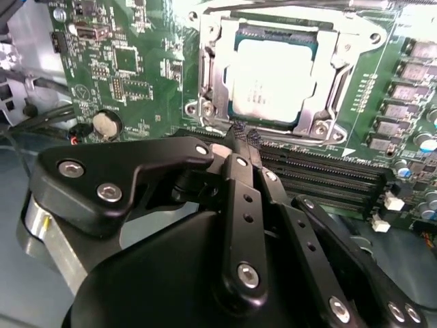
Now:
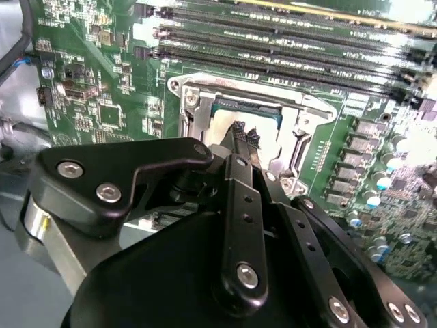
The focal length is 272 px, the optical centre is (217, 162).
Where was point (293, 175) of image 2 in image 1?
[330, 118]
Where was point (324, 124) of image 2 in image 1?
[370, 51]
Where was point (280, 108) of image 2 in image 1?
[315, 33]
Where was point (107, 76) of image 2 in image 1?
[120, 12]
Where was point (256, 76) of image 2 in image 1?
out of view
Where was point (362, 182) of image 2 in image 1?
[415, 124]
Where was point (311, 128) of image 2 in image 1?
[353, 57]
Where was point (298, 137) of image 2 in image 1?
[337, 69]
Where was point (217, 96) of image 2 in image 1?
[241, 25]
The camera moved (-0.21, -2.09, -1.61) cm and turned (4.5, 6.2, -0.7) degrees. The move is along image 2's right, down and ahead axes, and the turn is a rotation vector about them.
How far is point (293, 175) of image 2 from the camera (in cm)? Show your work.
In image 1: (330, 118)
Lens distortion: small
Corrected for the turn = (330, 118) rotated by (-4.5, -6.2, 0.7) degrees = (296, 142)
Disparity in y = 142 − 175 = -33 px
Pixels from centre = 142 − 162 = -20 px
Depth = (focal length × move down − pixels from centre × move ahead) ÷ disparity = (272 × (-2.09) − (-20) × (-1.61)) ÷ (-33) = (-568.48 − 32.2) ÷ (-33) = -600.68 ÷ (-33) = 18.2 cm
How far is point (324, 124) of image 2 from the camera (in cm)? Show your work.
In image 1: (370, 51)
Lens distortion: small
Corrected for the turn = (370, 51) rotated by (-4.5, -6.2, 0.7) degrees = (331, 82)
Disparity in y = 82 − 124 = -42 px
Pixels from centre = 82 − 162 = -80 px
Depth = (focal length × move down − pixels from centre × move ahead) ÷ disparity = (272 × (-2.09) − (-80) × (-1.61)) ÷ (-42) = (-568.48 − 128.8) ÷ (-42) = -697.28 ÷ (-42) = 16.6 cm
